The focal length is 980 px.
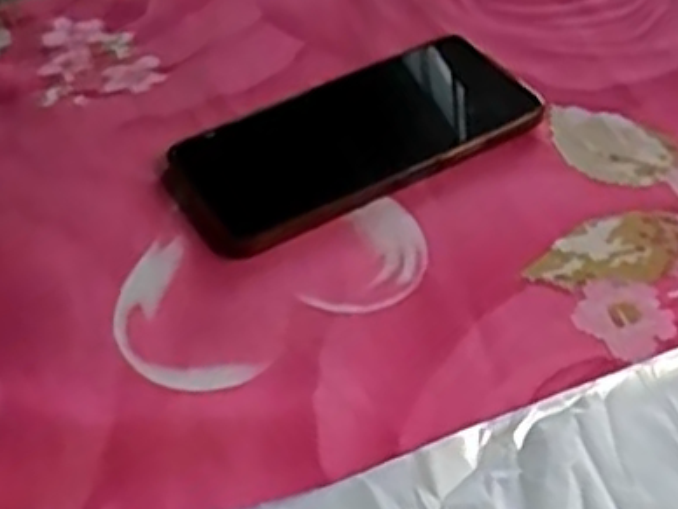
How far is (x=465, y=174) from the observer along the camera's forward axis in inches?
17.12

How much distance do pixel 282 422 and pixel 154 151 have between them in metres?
0.164

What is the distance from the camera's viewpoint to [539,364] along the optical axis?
36.6 cm

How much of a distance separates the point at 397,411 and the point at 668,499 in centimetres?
9.6

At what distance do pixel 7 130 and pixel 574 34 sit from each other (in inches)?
11.35

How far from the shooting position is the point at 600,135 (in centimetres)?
45.1

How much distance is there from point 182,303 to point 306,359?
0.194ft

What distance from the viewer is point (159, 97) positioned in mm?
492

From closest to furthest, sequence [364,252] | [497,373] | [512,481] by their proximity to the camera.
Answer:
[512,481], [497,373], [364,252]

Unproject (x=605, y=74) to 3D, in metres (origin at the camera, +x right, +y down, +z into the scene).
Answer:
(0.131, -0.088, 0.481)

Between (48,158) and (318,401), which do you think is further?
(48,158)

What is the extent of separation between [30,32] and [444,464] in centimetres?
33.7

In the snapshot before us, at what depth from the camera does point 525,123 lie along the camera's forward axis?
17.74 inches

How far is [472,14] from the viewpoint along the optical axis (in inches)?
20.32

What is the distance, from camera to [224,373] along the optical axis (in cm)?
36.8

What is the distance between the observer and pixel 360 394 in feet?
1.180

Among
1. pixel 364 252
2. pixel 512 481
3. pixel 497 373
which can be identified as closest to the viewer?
pixel 512 481

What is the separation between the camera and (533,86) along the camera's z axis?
480 mm

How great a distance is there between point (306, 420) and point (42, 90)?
245mm

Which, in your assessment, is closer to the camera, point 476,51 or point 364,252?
point 364,252

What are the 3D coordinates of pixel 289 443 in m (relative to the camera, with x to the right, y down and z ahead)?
(-0.017, 0.066, 0.346)

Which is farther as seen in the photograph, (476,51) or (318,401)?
(476,51)

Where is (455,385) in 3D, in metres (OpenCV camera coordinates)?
(0.043, 0.048, 0.361)
